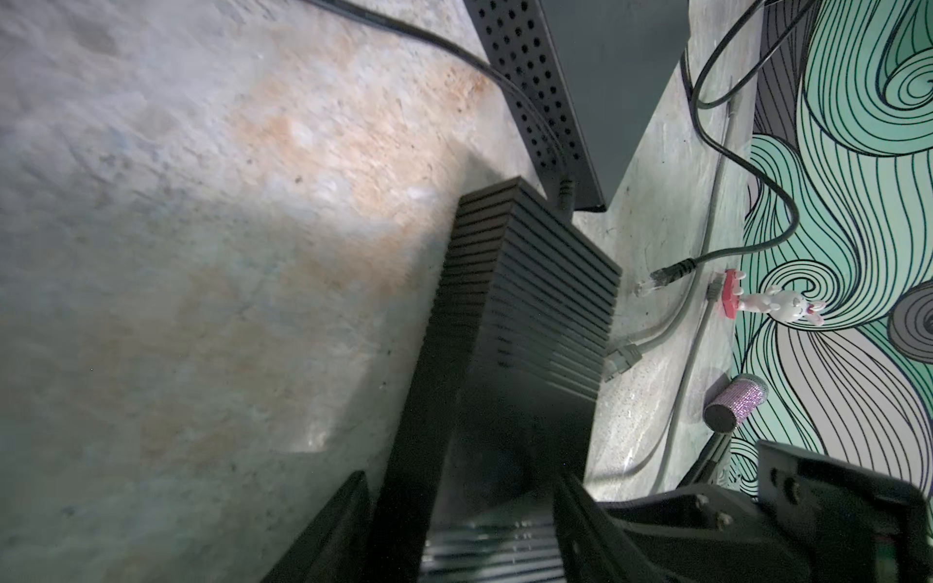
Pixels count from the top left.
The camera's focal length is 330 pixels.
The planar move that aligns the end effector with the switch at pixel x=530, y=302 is 2.2 centimetres to the right and 4.3 centimetres up.
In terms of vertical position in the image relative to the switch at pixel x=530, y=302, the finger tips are further down.
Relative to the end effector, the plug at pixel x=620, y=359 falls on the right.
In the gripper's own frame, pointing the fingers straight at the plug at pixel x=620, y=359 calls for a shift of 10.0 centimetres to the right and 3.2 centimetres down.
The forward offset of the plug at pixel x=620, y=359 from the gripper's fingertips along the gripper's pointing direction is 10.1 centimetres.
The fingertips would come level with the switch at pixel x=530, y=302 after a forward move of 2.6 centimetres.
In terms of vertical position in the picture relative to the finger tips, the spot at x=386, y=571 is further down.
